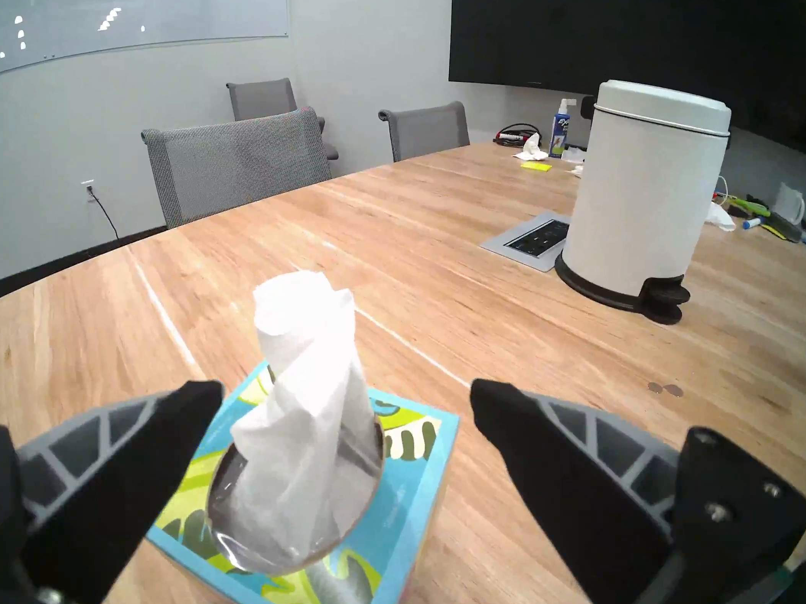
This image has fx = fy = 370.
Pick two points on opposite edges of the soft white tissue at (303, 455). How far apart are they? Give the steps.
Actual size ~ 10.1 cm
Edge pixels: (300, 271), (305, 556)
Apparent size = sqrt((305 - 300)**2 + (556 - 271)**2) = 285 px
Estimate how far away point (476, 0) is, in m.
1.24
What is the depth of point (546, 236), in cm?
64.0
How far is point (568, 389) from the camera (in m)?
0.35
